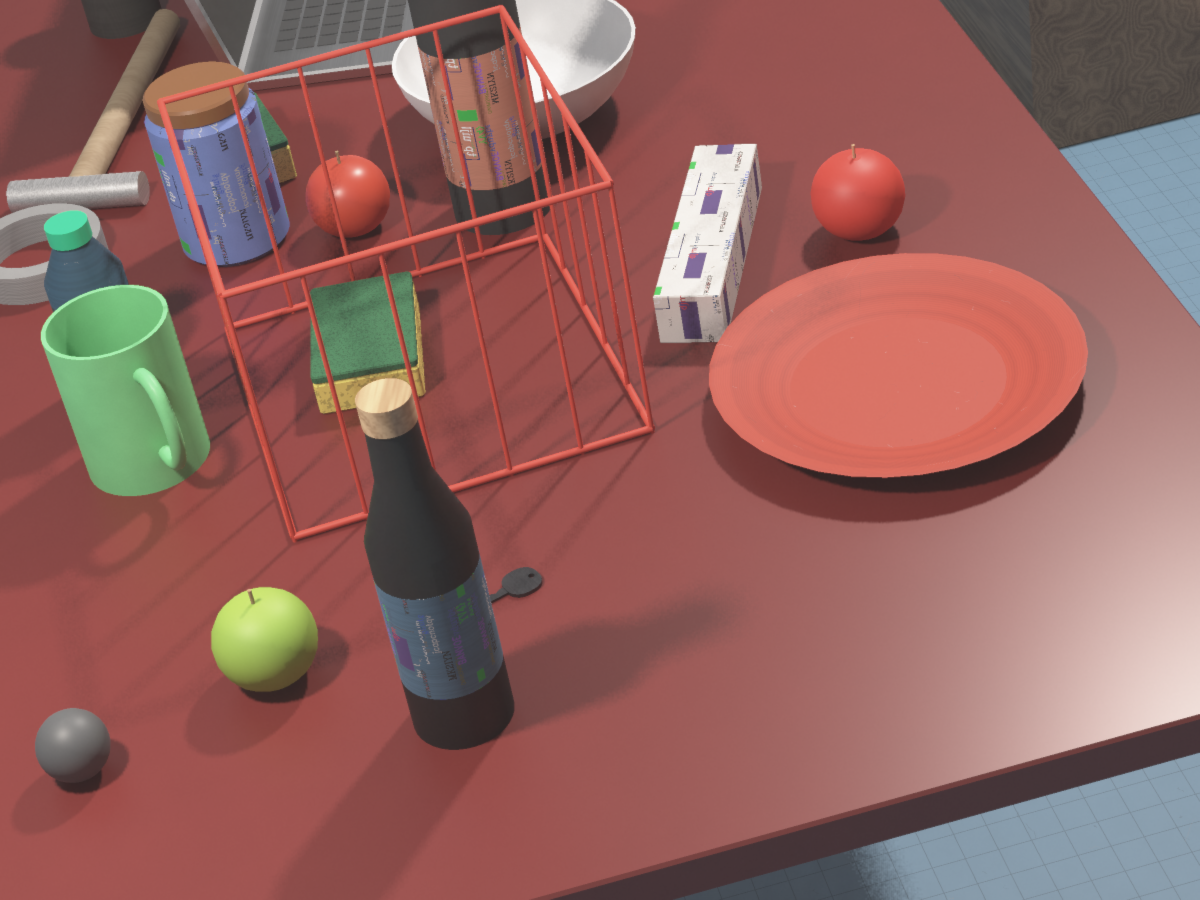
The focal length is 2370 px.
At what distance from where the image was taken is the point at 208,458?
1.610 m

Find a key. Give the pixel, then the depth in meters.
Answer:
(518, 584), 1.454 meters

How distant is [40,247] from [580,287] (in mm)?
472

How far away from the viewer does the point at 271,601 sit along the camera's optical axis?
4.564 feet

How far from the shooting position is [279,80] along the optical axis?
2.010m

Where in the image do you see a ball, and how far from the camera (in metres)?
(72, 745), 1.350 metres

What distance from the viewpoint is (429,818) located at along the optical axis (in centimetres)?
131.2

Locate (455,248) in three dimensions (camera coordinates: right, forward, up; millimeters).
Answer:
(-108, 1774, 151)

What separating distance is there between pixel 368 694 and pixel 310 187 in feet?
1.703

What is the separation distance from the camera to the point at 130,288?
1582 millimetres

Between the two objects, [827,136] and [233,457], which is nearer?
[233,457]

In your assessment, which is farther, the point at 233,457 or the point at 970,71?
the point at 970,71

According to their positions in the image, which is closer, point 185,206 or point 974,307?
point 974,307

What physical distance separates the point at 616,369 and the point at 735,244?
0.132m

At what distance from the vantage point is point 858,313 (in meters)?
1.619

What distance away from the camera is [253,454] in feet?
5.268

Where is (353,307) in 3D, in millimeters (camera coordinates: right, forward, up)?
(-174, 1671, 100)

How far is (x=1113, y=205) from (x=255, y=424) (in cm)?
157.1

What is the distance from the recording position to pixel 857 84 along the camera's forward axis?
1877 mm
